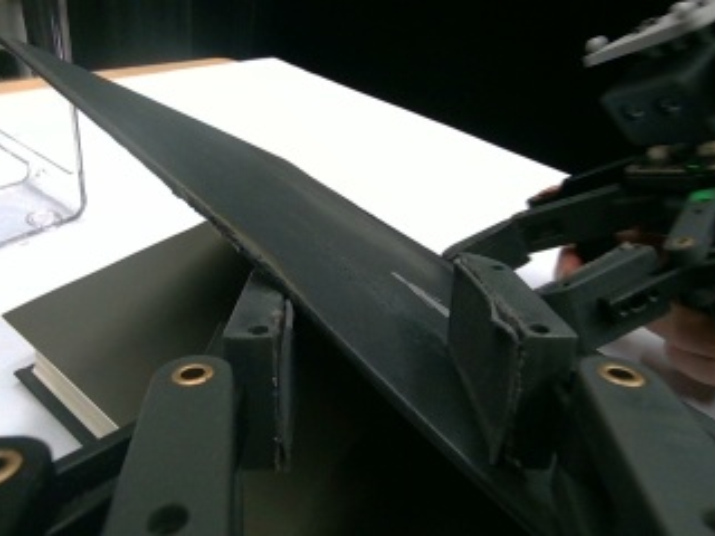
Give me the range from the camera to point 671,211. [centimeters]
roughly 19.3 centimetres
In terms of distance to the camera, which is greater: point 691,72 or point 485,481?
point 691,72
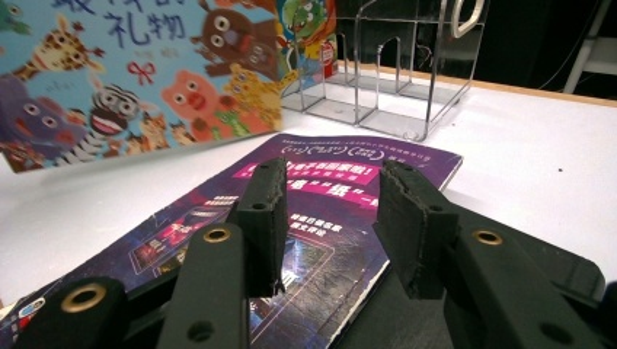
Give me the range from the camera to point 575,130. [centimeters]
roughly 31.4 centimetres
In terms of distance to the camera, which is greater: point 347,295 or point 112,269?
point 112,269
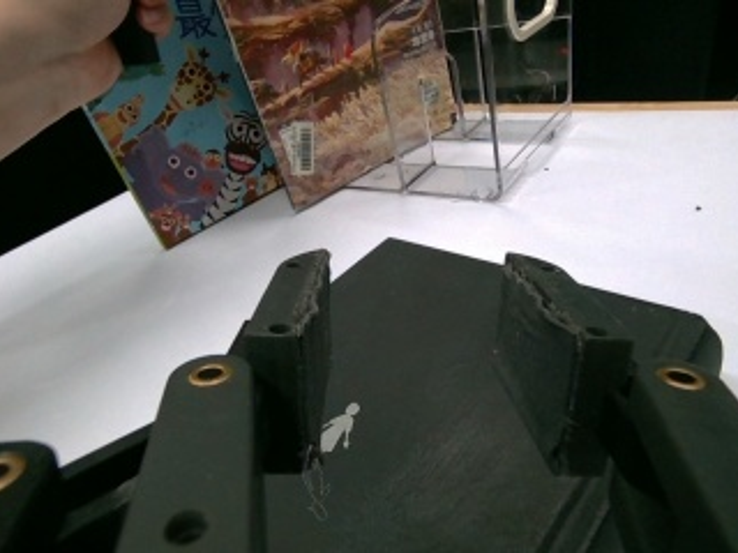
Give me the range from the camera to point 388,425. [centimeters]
roughly 16.1 centimetres
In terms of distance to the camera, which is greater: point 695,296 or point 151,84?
point 151,84
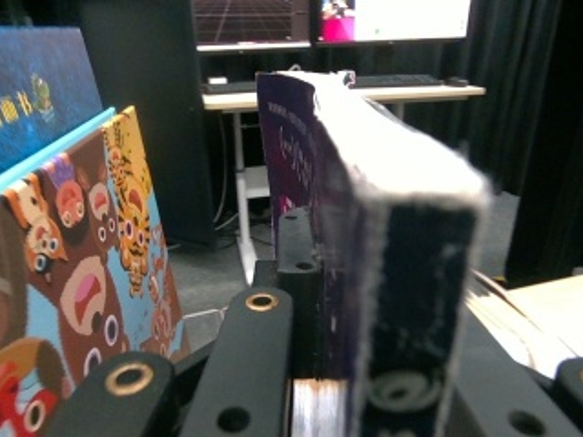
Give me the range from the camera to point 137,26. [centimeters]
roughly 139.9 centimetres
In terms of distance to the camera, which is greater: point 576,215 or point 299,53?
point 299,53
